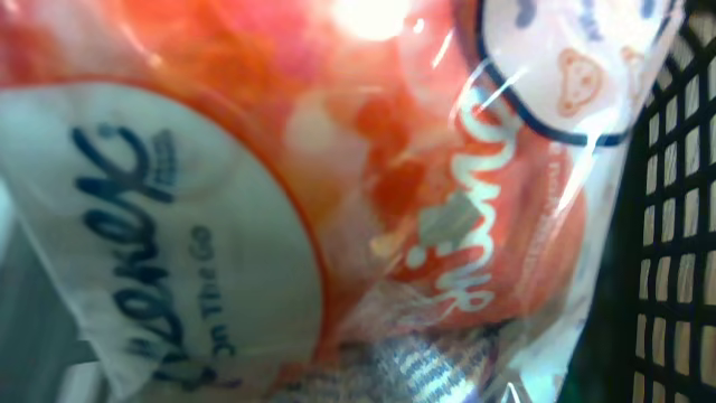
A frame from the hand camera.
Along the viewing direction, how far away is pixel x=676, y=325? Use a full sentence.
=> The camera depth at pixel x=676, y=325 is 188 millimeters.
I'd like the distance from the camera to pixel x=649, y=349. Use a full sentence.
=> Along the camera's viewing axis, pixel x=649, y=349 is 209 millimeters out.
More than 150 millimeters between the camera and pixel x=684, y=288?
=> yep
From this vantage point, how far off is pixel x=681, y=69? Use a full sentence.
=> The distance from the camera to pixel x=681, y=69 is 212 millimeters.
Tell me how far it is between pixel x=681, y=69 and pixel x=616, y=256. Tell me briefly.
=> Straight-line distance, pixel x=681, y=69 to pixel x=616, y=256: 122 millimeters.
